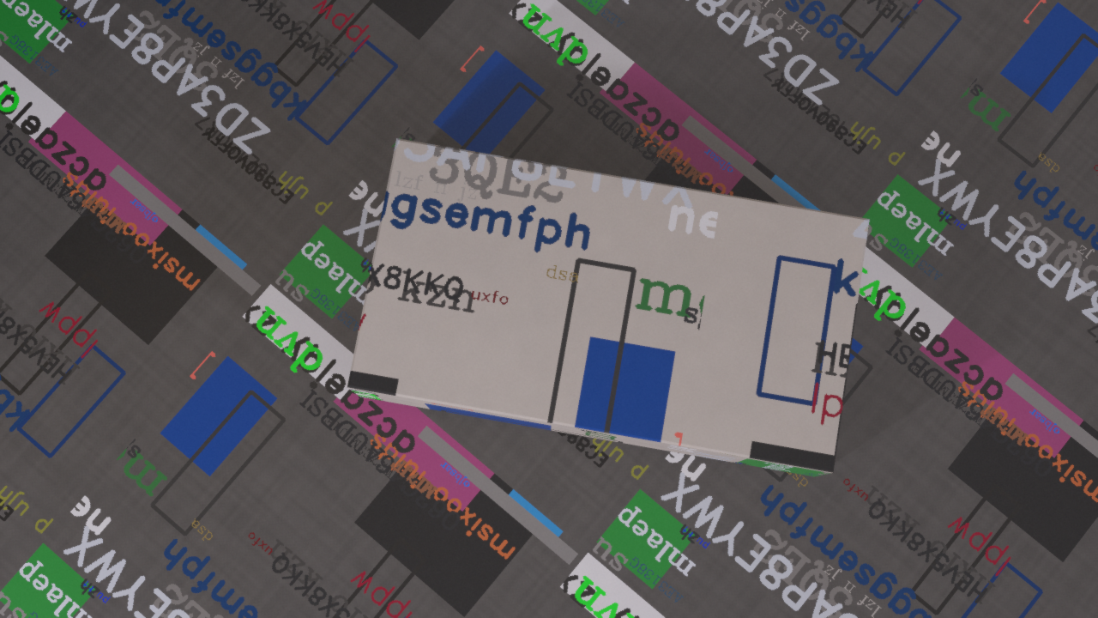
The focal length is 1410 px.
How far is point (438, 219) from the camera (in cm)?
50.4
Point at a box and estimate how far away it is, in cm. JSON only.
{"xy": [611, 308], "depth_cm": 49.9}
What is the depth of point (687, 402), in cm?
49.4
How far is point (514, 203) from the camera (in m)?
0.505
